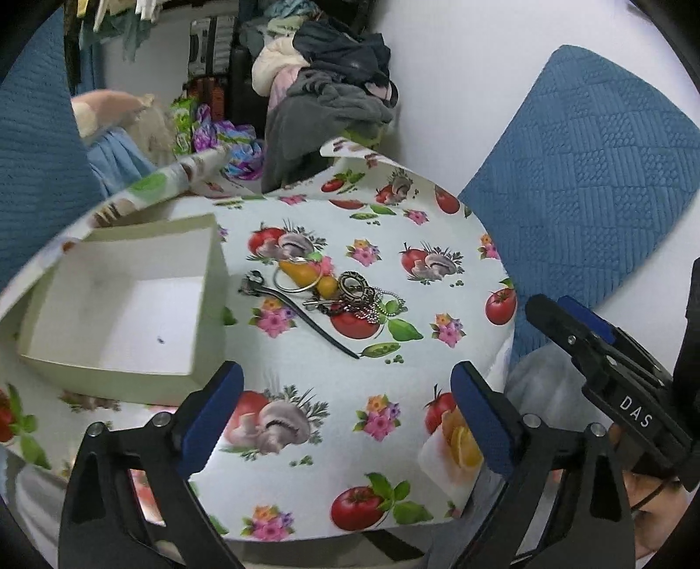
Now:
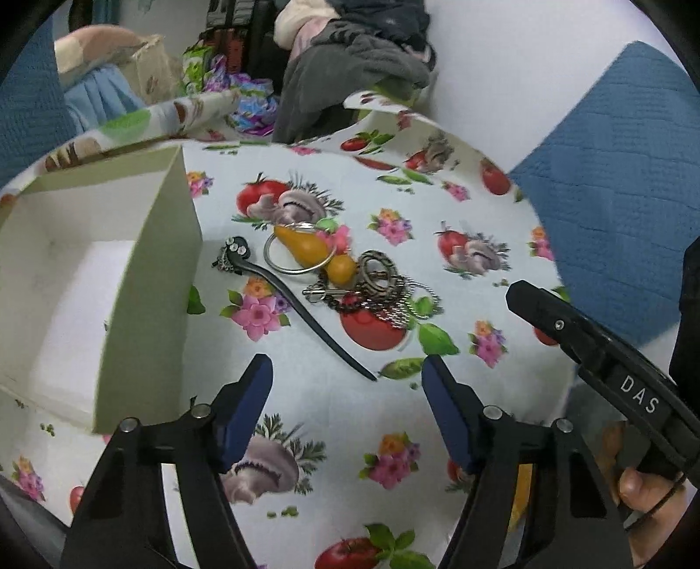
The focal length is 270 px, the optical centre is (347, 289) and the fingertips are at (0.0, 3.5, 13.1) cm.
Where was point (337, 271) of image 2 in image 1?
[325, 287]
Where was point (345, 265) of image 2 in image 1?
[330, 283]
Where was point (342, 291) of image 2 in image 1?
[330, 301]
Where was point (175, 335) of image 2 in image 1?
[219, 340]
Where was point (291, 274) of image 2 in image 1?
[293, 293]
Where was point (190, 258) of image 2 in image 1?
[223, 288]
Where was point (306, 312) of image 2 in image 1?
[307, 317]
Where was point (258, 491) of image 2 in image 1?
[283, 443]
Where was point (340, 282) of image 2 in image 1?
[327, 295]
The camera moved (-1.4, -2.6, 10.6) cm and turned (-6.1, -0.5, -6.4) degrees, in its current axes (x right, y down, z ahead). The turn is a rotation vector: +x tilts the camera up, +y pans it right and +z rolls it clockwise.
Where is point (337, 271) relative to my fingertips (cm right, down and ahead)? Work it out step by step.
In image 1: (325, 287)
Lens distortion: small
Corrected for the turn = (325, 287) rotated by (6.1, 0.5, 6.4) degrees = (329, 256)
Disparity in y = 256 - 271 = -15 px
Pixels from centre = 256 - 289 = -33 px
Depth = (focal length × move down - pixels from centre × move ahead) / disparity = (270 × (-2.6) - (-33) × 10.6) / (-15) = (-702 - (-349.8)) / (-15) = -352.2 / (-15) = 23.5 cm
Right of the camera = (x - centre x) × depth / focal length = (337 - 347) × 23.5 / 270 = -0.9 cm
Down from the camera = (y - centre y) × depth / focal length = (271 - 289) × 23.5 / 270 = -1.6 cm
Offset = (right, down, depth) - fingertips = (-0.9, -1.6, 23.5) - (0.0, 3.5, 13.1) = (-0.9, -5.1, 10.4) cm
If I closed now, would that point be between the fingertips? no
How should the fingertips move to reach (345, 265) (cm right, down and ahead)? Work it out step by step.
In image 1: (330, 283)
Lens distortion: small
Corrected for the turn = (330, 283) rotated by (6.1, 0.5, 6.4) degrees = (335, 252)
Disparity in y = 252 - 265 = -13 px
Pixels from centre = 252 - 289 = -37 px
Depth = (focal length × move down - pixels from centre × move ahead) / disparity = (270 × (-2.6) - (-37) × 10.6) / (-13) = (-702 - (-392.2)) / (-13) = -309.8 / (-13) = 23.8 cm
Right of the camera = (x - centre x) × depth / focal length = (345 - 347) × 23.8 / 270 = -0.2 cm
Down from the camera = (y - centre y) × depth / focal length = (265 - 289) × 23.8 / 270 = -2.1 cm
Offset = (right, down, depth) - fingertips = (-0.2, -2.1, 23.8) - (0.0, 3.5, 13.1) = (-0.2, -5.6, 10.7) cm
If I closed now, would that point be between the fingertips? no
